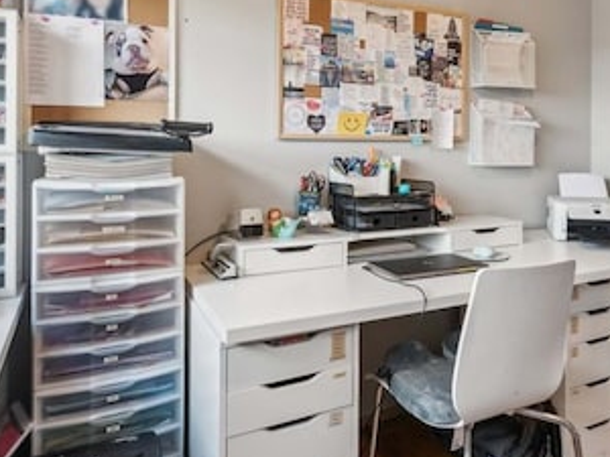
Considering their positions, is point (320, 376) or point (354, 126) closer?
point (320, 376)

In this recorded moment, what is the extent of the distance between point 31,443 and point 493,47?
2384 millimetres

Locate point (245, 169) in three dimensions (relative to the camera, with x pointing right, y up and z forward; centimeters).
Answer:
(-22, 25, 215)

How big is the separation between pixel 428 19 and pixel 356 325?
157 centimetres

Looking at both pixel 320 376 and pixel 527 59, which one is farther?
pixel 527 59

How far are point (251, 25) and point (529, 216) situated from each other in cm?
172

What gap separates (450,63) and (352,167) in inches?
30.3

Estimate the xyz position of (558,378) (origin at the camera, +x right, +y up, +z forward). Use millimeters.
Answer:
(771, -449, 1538)

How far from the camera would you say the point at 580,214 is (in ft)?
7.53

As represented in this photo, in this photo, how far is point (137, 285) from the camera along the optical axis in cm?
172

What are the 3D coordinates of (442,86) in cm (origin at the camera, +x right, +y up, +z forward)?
(67, 69, 241)

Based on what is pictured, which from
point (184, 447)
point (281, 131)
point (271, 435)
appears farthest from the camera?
point (281, 131)

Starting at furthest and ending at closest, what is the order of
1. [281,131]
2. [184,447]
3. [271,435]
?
[281,131], [184,447], [271,435]

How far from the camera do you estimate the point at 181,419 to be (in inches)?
70.3

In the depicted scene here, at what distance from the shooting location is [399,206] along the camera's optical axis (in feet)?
6.68

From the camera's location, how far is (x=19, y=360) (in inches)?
77.0

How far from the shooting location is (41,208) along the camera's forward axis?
1.63 metres

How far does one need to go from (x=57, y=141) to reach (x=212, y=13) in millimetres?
806

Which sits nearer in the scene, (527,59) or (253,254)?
(253,254)

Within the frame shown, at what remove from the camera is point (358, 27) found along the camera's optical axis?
7.29ft

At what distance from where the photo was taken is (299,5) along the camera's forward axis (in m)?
2.12

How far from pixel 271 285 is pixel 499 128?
1.52 metres

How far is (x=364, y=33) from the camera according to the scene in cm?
223
